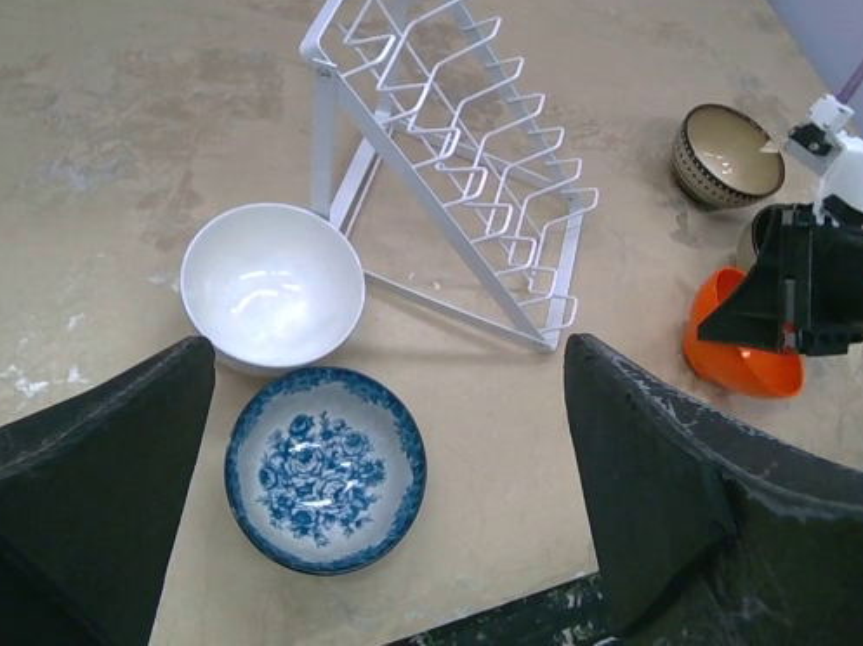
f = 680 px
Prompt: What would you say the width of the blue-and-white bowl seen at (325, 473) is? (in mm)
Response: about 117 millimeters

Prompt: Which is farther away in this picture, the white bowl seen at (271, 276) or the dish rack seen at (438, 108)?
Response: the dish rack

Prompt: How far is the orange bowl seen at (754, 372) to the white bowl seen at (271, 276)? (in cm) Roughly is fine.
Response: about 37 centimeters

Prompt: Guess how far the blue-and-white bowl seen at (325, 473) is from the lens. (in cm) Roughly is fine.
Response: about 44 centimeters

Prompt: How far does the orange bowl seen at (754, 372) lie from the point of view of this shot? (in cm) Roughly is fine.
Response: about 52 centimeters

